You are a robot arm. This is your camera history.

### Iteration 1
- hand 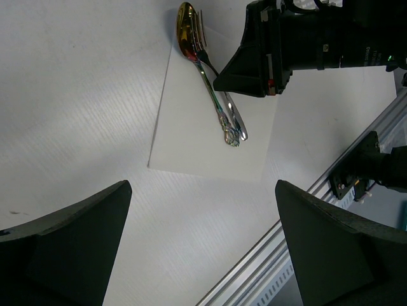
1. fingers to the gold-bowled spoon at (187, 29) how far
23.1cm
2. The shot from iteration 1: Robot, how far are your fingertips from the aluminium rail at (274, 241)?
37.1cm

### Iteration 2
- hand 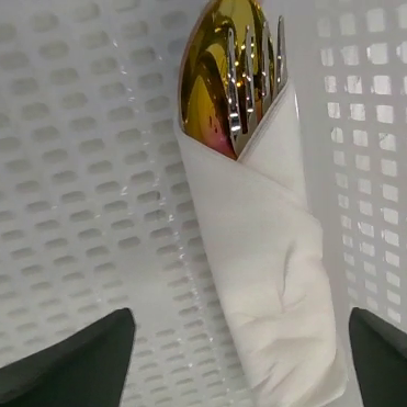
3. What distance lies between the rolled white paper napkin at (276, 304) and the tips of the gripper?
6.5cm
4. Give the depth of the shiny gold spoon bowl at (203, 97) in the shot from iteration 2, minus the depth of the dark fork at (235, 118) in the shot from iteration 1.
-22.3cm
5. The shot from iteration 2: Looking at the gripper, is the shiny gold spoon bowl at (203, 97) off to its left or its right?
left
